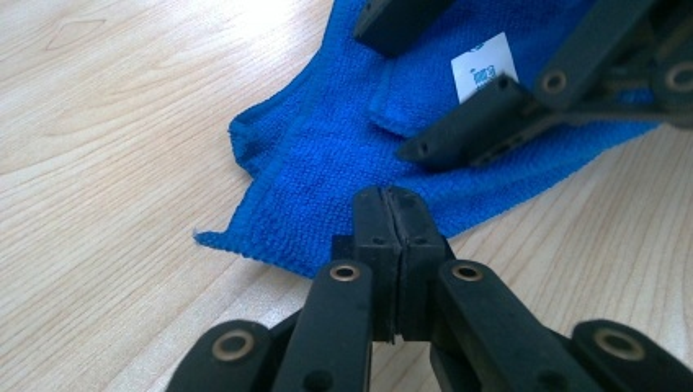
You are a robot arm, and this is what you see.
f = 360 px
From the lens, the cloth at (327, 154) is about 12.1 centimeters away.
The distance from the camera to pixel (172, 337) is 11.2 centimeters.
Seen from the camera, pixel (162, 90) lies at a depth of 16.1 centimeters.
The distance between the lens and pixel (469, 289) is 6.4 centimeters.
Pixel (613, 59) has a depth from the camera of 8.5 centimeters.
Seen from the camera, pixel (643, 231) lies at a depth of 13.0 centimeters.
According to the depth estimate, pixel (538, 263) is 12.4 centimeters from the camera.
